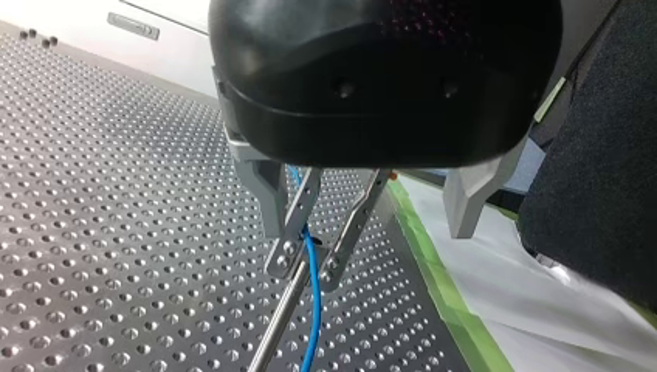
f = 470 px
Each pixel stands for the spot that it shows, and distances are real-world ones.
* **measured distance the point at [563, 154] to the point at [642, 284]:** 0.240 meters
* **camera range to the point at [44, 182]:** 0.374 meters
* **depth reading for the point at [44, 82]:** 0.548 meters
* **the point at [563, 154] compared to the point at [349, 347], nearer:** the point at [349, 347]
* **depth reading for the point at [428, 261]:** 0.540 meters
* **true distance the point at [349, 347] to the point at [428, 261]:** 0.224 meters
